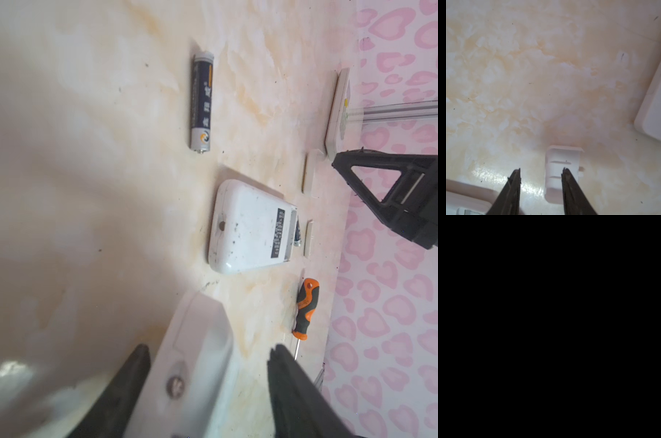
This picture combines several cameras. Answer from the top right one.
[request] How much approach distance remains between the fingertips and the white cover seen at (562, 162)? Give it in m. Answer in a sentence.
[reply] The axial distance from the jaws to the white cover seen at (562, 162) is 0.031 m.
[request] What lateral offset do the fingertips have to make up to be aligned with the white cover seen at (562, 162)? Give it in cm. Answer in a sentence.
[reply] Seen from the wrist camera, the white cover seen at (562, 162) is offset from the fingertips by 2.6 cm to the right.
